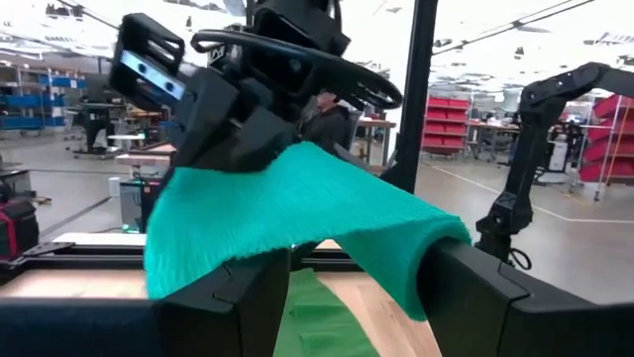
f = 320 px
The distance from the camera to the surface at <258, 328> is 6.7 cm.
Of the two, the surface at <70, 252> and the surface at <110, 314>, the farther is the surface at <70, 252>.
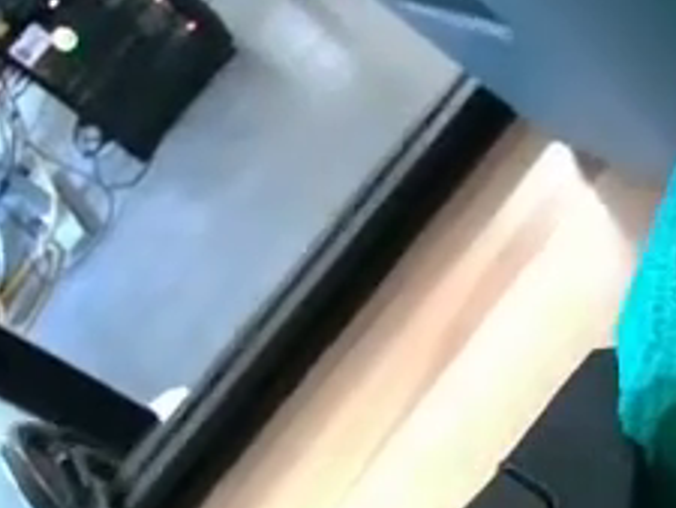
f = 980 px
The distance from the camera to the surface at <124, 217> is 310.0 cm.
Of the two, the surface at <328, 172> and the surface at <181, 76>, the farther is the surface at <181, 76>.
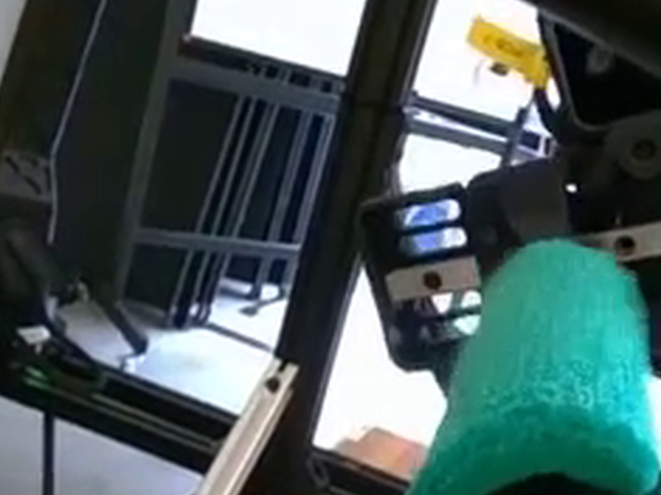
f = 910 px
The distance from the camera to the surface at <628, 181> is 25.8 cm.
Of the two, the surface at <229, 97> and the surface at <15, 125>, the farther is the surface at <229, 97>.
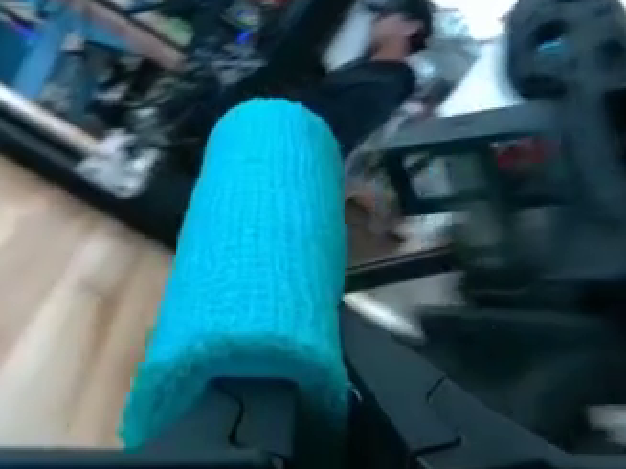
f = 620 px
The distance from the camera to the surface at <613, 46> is 27.3 cm.
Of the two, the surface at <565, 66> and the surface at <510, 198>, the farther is the surface at <565, 66>.
